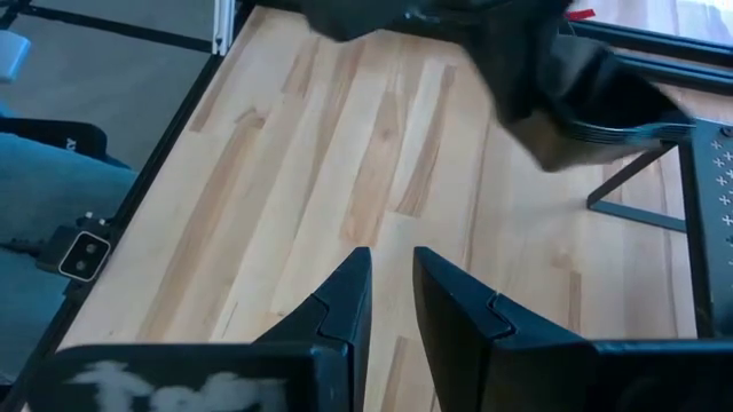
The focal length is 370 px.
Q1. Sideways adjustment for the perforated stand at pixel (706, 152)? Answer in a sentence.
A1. Lining my fingers up with the perforated stand at pixel (706, 152) takes a sideways move of 24.7 centimetres to the right.

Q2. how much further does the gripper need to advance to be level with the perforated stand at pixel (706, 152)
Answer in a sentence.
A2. The gripper's remaining advance to be level with the perforated stand at pixel (706, 152) is 18.0 centimetres.

